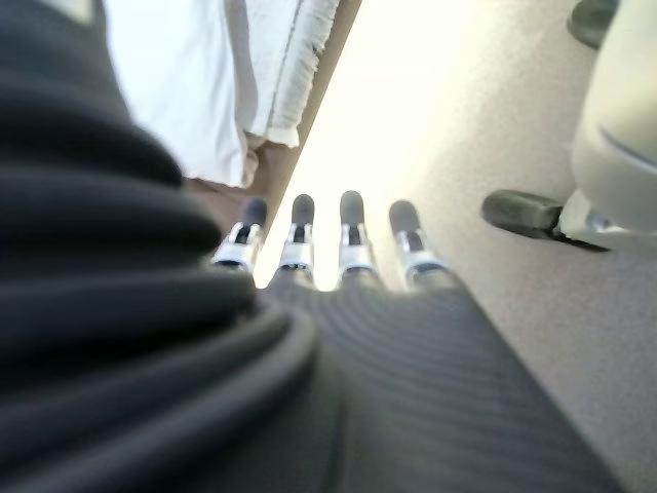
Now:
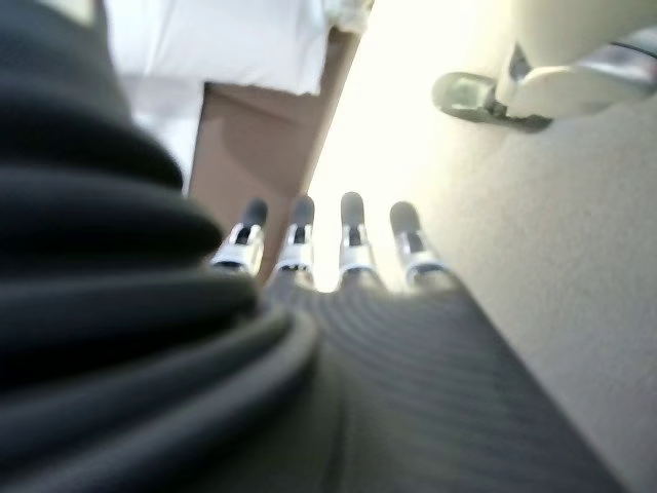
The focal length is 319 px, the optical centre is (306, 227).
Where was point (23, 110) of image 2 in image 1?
on the gripper
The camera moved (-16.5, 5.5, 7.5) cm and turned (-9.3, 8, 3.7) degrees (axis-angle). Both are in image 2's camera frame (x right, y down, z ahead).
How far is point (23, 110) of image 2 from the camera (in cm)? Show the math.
Same point in image 1: it moves with the camera, so can't triangulate
Depth by eye ≈ 5.2 cm
